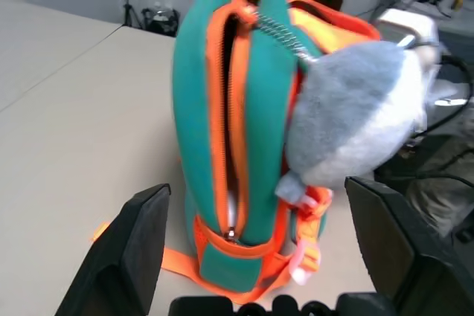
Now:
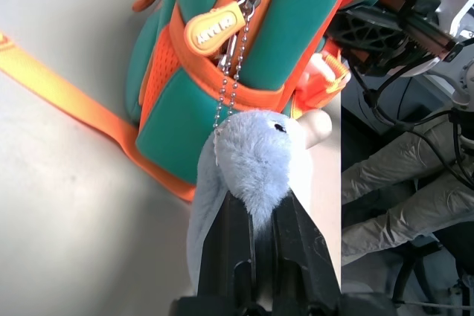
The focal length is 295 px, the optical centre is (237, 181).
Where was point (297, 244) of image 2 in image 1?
on the gripper
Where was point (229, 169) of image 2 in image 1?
out of view
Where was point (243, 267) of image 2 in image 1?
on the gripper
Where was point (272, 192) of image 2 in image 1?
out of view
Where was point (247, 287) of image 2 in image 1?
on the gripper
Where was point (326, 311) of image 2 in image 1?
on the gripper
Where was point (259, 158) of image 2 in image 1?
out of view
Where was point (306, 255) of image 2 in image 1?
on the gripper
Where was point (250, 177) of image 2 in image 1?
out of view
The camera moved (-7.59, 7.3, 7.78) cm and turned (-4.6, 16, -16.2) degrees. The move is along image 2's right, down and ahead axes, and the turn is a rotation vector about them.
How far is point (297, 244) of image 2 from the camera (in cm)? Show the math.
In image 1: it moves with the camera, so can't triangulate
Depth: about 8.4 cm
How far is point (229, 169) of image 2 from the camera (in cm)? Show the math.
In image 1: out of view, so can't triangulate
Depth: about 10.7 cm
